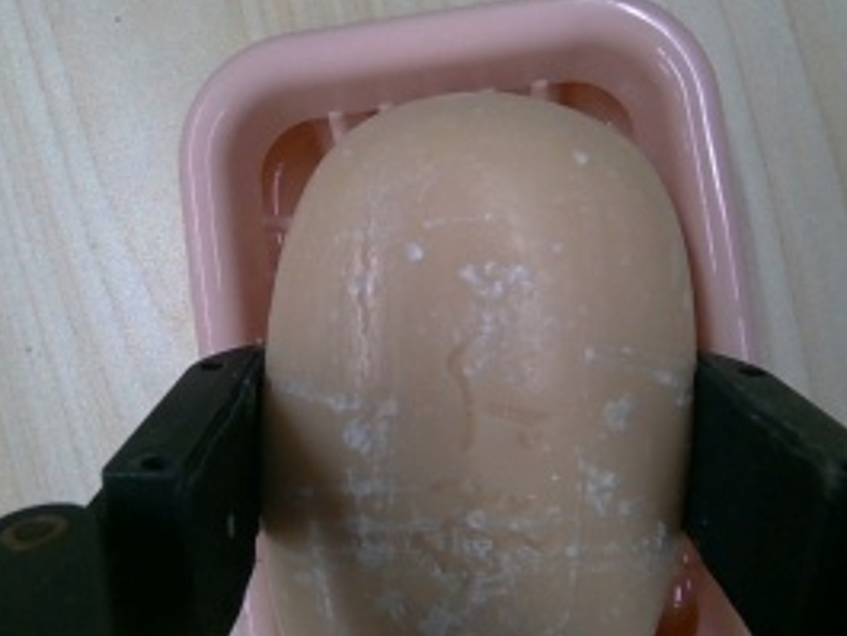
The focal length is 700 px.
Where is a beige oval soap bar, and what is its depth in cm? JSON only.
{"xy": [481, 337], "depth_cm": 7.1}
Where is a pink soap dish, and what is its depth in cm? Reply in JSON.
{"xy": [589, 49], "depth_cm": 10.8}
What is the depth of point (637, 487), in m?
0.08
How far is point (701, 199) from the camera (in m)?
0.11
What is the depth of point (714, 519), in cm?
8.0
